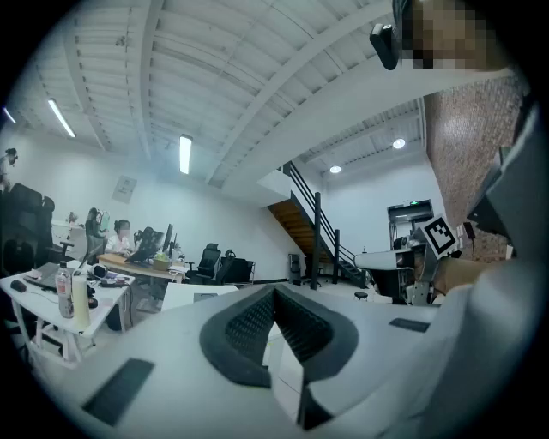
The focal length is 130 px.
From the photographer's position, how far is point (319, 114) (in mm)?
1591

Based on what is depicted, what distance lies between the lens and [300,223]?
5624 millimetres

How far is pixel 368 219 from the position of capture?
260.72 inches

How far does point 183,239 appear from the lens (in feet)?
11.577

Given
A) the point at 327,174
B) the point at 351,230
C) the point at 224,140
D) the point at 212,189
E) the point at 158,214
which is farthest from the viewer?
the point at 327,174

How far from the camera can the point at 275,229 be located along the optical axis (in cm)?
613.9

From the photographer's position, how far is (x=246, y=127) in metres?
2.248

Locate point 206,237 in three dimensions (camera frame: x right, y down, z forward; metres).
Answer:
(-2.351, 0.632, 4.064)

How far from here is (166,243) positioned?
1.723 meters

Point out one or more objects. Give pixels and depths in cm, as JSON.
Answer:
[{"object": "white table", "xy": [177, 293], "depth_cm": 86.6}]

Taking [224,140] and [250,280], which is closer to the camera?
[224,140]

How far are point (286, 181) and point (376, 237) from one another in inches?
237.74

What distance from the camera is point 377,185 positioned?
261.22 inches

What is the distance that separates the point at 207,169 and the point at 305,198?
380.2 cm

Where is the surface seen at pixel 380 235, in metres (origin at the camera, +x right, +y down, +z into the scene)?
(5.841, 0.899, 6.074)

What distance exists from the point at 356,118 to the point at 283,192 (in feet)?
9.755

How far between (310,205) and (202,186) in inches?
170.31

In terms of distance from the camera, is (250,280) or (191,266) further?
(250,280)
